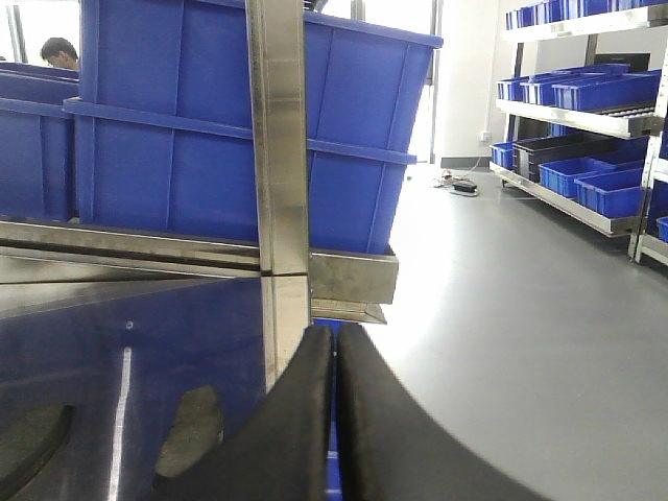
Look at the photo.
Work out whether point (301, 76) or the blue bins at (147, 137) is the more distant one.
The blue bins at (147, 137)
